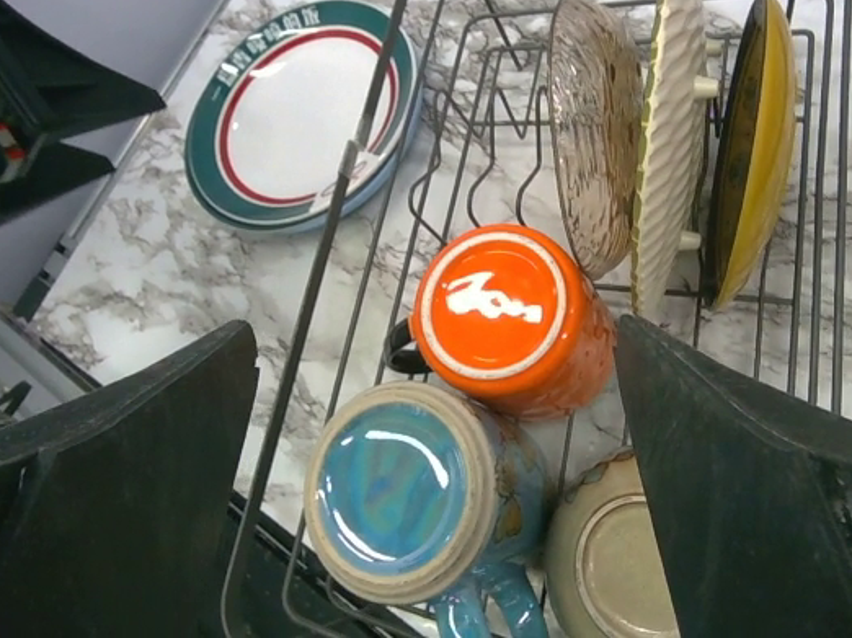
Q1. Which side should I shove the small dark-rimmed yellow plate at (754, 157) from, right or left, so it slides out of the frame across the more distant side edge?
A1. Right

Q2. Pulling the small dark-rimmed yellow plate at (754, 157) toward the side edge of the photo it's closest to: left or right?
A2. Right

